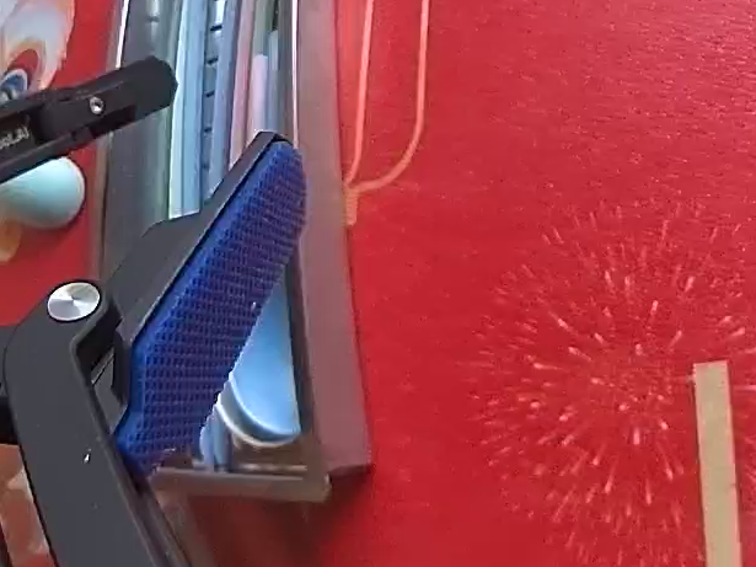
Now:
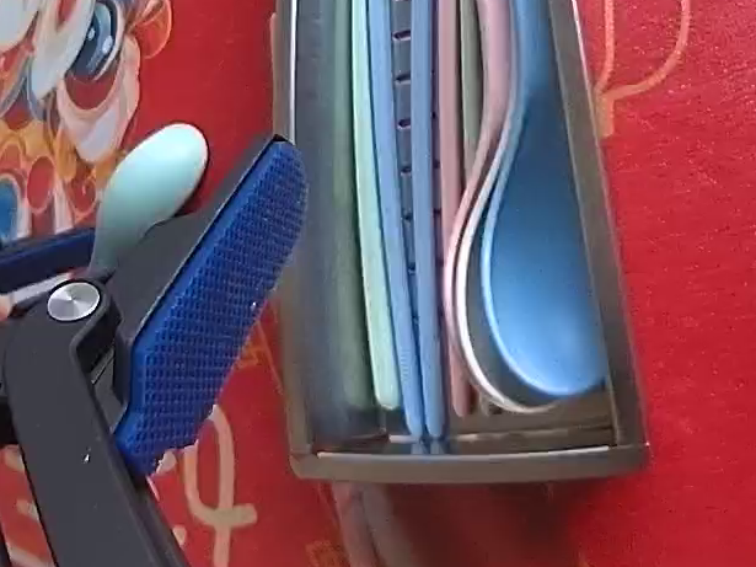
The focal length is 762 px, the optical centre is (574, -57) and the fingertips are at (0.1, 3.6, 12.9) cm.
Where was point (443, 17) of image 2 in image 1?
[235, 116]
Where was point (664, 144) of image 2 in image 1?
[392, 233]
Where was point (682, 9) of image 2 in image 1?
[417, 115]
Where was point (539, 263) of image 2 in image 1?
[273, 327]
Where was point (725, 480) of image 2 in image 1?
[437, 526]
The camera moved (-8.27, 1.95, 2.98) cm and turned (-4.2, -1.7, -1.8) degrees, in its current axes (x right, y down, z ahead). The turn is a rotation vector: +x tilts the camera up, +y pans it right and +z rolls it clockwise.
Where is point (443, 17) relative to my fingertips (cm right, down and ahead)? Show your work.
Same point in image 1: (235, 116)
Lens distortion: too large to triangulate
Estimated depth ~ 24.9 cm
Right of the camera = (x - centre x) * depth / focal length = (443 - 574) * 24.9 / 762 = -4.3 cm
Down from the camera = (y - centre y) * depth / focal length = (17 - (-57)) * 24.9 / 762 = 2.4 cm
Offset = (right, down, depth) - fingertips = (-4.3, 2.4, 24.9) - (0.1, 3.6, 12.9) = (-4.4, -1.2, 12.0) cm
Between the fingers? no
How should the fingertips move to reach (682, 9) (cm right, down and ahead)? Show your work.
Same point in image 1: (417, 115)
Lens distortion: small
Without the rotation = (417, 115) rotated by (4.2, 1.7, 1.8) degrees = (438, 52)
Shift in x = 438 - 682 = -244 px
Pixels from centre = 438 - 574 = -136 px
Depth = (focal length * move right - pixels from centre * move ahead) / shift = (762 * (-8.27) - (-136) * 2.98) / (-244) = (-6301.74 - (-405.28)) / (-244) = -5896.46 / (-244) = 24.2 cm
Right of the camera = (x - centre x) * depth / focal length = (682 - 574) * 24.2 / 762 = 3.4 cm
Down from the camera = (y - centre y) * depth / focal length = (9 - (-57)) * 24.2 / 762 = 2.1 cm
Offset = (right, down, depth) - fingertips = (3.4, 2.1, 24.2) - (0.1, 3.6, 12.9) = (3.3, -1.5, 11.3) cm
Between the fingers? no
